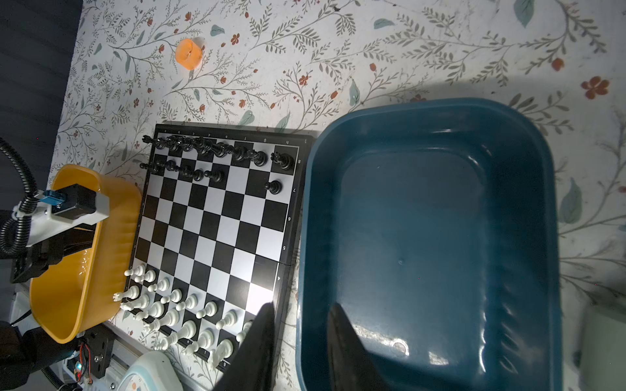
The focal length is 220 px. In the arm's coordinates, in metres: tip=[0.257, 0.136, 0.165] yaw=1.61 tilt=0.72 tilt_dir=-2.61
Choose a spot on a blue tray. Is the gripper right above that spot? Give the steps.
Blue tray: pixel (429, 224)
Going straight down, the gripper lands at: (354, 262)
Gap right in the image ≈ 0.072 m
Gap up in the image ≈ 0.036 m
Image right, in the arm's axes = (cos(yaw), sin(yaw)) = (cos(1.61), sin(1.61)) = (-0.039, 0.999)
Image up, in the arm's axes = (-sin(yaw), cos(yaw)) = (-0.999, -0.039)
Move = gap right × image right + gap up × image up = 0.072 × (-0.039, 0.999) + 0.036 × (-0.999, -0.039) = (-0.039, 0.071) m
New position = tip + move = (0.257, 0.136) + (-0.039, 0.071) = (0.218, 0.207) m
Length of the move = √((-0.039)² + 0.071²) = 0.081 m
Lined up (within 0.02 m)? 0.081 ≥ 0.02, so no
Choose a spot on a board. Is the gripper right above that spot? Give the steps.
Board: pixel (216, 237)
Going straight down, the gripper lands at: (354, 262)
Gap right in the image ≈ -0.178 m
Gap up in the image ≈ 0.022 m
Image right, in the arm's axes = (cos(yaw), sin(yaw)) = (cos(1.61), sin(1.61)) = (-0.039, 0.999)
Image up, in the arm's axes = (-sin(yaw), cos(yaw)) = (-0.999, -0.039)
Move = gap right × image right + gap up × image up = -0.178 × (-0.039, 0.999) + 0.022 × (-0.999, -0.039) = (-0.015, -0.179) m
New position = tip + move = (0.257, 0.136) + (-0.015, -0.179) = (0.242, -0.043) m
Length of the move = √((-0.015)² + (-0.179)²) = 0.180 m
Lined up (within 0.02 m)? 0.180 ≥ 0.02, so no
